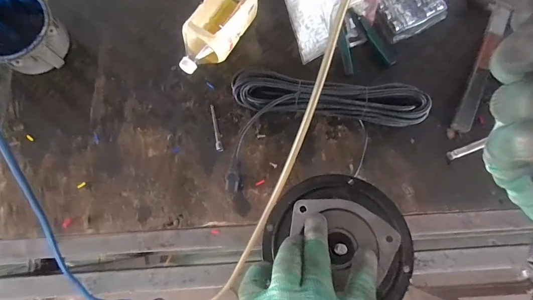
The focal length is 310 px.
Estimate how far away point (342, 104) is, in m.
0.55
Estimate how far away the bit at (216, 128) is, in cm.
60.1
